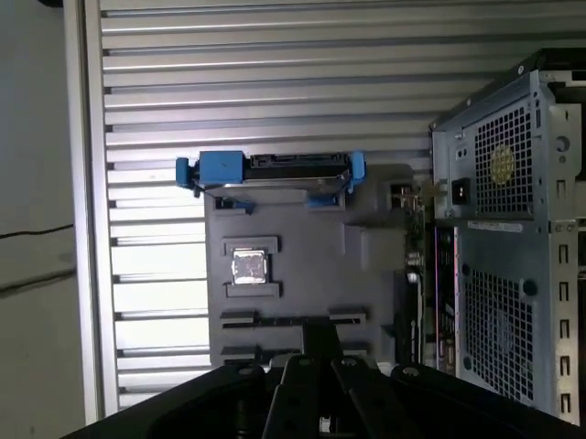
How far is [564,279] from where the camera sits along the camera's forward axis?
0.21m

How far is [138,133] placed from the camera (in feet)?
1.23

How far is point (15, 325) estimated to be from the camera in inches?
46.66

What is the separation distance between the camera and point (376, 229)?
0.24 m

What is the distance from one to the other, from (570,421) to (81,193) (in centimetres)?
44.0

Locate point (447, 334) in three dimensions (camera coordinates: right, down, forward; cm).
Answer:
(14.7, 10.6, 34.6)

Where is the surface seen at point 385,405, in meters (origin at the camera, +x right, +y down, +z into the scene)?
(0.022, 0.044, 0.087)

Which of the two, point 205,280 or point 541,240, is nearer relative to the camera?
point 541,240

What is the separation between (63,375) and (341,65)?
1.33 metres

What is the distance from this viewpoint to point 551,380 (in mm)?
211

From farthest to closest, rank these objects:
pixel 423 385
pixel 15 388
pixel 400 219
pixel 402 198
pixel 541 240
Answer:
1. pixel 15 388
2. pixel 400 219
3. pixel 402 198
4. pixel 541 240
5. pixel 423 385

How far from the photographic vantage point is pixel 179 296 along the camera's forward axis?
37.7 cm

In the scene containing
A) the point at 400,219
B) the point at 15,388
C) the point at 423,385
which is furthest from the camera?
the point at 15,388

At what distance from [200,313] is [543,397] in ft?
0.97

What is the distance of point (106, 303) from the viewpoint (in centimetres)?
37.4

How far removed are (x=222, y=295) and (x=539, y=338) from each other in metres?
0.27

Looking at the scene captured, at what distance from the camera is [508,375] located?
0.25 m

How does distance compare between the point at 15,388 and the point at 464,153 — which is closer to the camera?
the point at 464,153

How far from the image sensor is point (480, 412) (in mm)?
88

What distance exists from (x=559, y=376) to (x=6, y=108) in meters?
1.52

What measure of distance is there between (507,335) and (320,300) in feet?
0.56

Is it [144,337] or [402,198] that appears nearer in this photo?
[402,198]

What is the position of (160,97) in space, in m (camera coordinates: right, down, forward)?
(-0.139, -0.132, 0.375)
